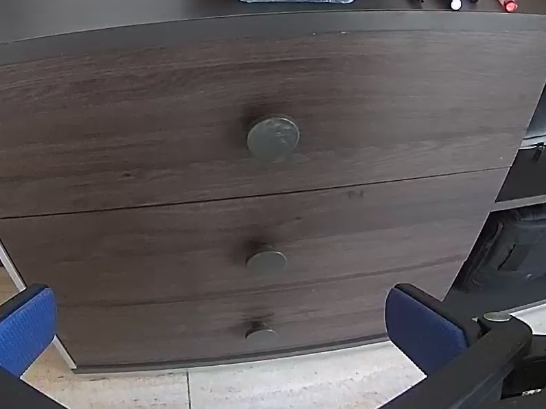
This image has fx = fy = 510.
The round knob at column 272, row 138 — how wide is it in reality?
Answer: 4.5 cm or so.
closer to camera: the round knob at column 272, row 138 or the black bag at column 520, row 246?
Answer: Closer: the round knob
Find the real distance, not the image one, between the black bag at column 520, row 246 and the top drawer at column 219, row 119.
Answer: They're about 55.7 cm apart.
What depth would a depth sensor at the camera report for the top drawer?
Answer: Depth: 42.8 cm.
